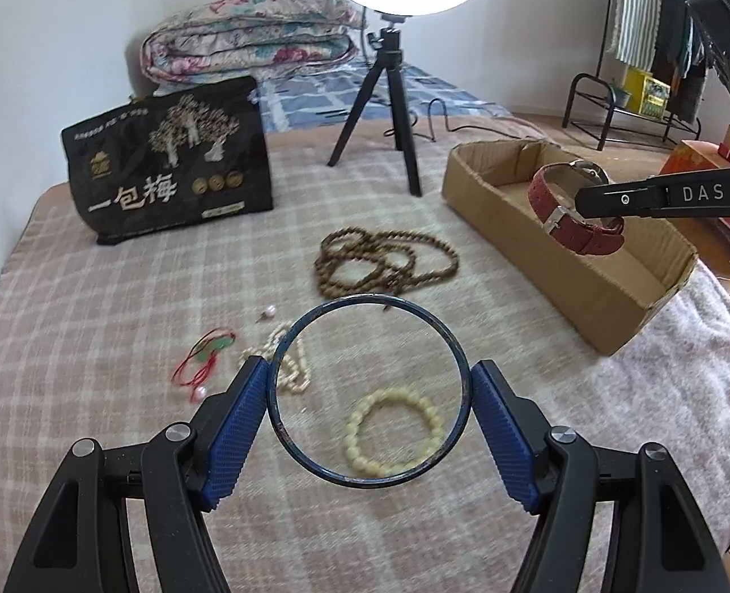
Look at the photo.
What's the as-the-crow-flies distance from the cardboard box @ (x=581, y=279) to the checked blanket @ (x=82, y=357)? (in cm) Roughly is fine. About 41 cm apart.
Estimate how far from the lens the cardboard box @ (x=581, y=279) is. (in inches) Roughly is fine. The camera is 9 in from the cardboard box @ (x=581, y=279).
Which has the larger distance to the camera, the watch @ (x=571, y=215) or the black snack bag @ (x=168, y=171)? Probably the black snack bag.
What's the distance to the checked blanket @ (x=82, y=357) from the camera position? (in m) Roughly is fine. Somewhere near 0.22 m.
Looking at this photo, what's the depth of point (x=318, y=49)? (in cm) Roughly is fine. It's about 93 cm away.
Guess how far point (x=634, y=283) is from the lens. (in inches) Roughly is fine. Approximately 11 in.
